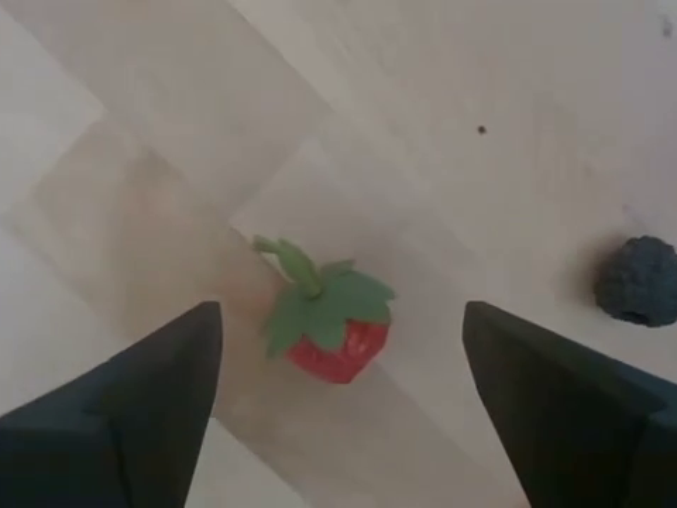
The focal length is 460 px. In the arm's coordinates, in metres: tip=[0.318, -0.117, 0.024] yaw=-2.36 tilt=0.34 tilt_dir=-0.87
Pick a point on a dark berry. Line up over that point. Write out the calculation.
Dark berry: at (645, 280)
Where the gripper would land: (346, 329)
Offset right in the picture ≈ 0.095 m
Offset up in the picture ≈ 0.010 m
Picture right, in the arm's axes = (cos(yaw), sin(yaw)) = (cos(-2.36), sin(-2.36)) = (-0.710, -0.704)
Picture up, in the arm's axes = (-sin(yaw), cos(yaw)) = (0.704, -0.710)
Move = offset right × picture right + offset up × picture up = 0.095 × (-0.710, -0.704) + 0.010 × (0.704, -0.710) = (-0.060, -0.074) m
New position = tip + move = (0.318, -0.117) + (-0.060, -0.074) = (0.258, -0.191) m
Distance to move = √((-0.060)² + (-0.074)²) = 0.095 m
Lined up to begin with (within 0.02 m)? 0.095 ≥ 0.02, so no
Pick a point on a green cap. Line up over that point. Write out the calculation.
Green cap: at (333, 332)
Where the gripper would land: (346, 329)
Offset right in the picture ≈ -0.004 m
Offset up in the picture ≈ -0.001 m
Picture right, in the arm's axes = (cos(yaw), sin(yaw)) = (cos(-2.36), sin(-2.36)) = (-0.710, -0.704)
Picture up, in the arm's axes = (-sin(yaw), cos(yaw)) = (0.704, -0.710)
Move = offset right × picture right + offset up × picture up = -0.004 × (-0.710, -0.704) + (-0.001) × (0.704, -0.710) = (0.002, 0.004) m
New position = tip + move = (0.318, -0.117) + (0.002, 0.004) = (0.320, -0.113) m
Distance to move = √(0.002² + 0.004²) = 0.004 m
Lined up to begin with (within 0.02 m)? 0.004 < 0.02, so yes
